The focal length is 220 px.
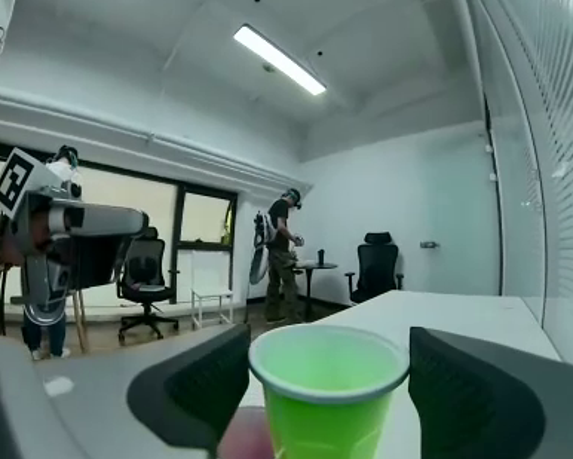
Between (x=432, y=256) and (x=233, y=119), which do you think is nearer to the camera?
(x=432, y=256)

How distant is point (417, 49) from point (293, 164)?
2.82 metres

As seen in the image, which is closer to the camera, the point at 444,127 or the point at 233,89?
the point at 444,127

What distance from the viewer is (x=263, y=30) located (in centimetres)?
213.1

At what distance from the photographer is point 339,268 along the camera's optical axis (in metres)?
3.37

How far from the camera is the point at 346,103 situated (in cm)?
313.2

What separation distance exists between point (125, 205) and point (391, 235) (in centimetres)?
359.5

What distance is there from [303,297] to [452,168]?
3071 millimetres

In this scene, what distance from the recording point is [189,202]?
3.44m

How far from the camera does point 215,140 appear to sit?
10.553ft

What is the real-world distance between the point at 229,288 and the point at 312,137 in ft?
10.31

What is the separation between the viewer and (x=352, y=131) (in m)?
3.41

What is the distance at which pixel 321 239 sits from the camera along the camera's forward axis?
3688mm

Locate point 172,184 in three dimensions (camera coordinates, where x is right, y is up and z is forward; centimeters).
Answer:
(-169.1, 63.9, 321.8)

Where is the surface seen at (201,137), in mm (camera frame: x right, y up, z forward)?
(-1252, 1296, 3072)

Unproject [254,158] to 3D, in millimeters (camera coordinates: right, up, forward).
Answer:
(-549, 1176, 3671)

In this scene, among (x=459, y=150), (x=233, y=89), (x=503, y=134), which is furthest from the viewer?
(x=233, y=89)

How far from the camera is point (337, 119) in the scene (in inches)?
145.23

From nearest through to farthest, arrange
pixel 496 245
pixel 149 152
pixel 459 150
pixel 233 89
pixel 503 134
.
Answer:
pixel 503 134
pixel 496 245
pixel 459 150
pixel 149 152
pixel 233 89

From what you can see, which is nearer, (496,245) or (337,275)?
(496,245)

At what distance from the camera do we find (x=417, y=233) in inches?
97.49

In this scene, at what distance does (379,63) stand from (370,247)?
258.6 cm

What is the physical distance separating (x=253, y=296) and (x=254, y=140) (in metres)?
2.62
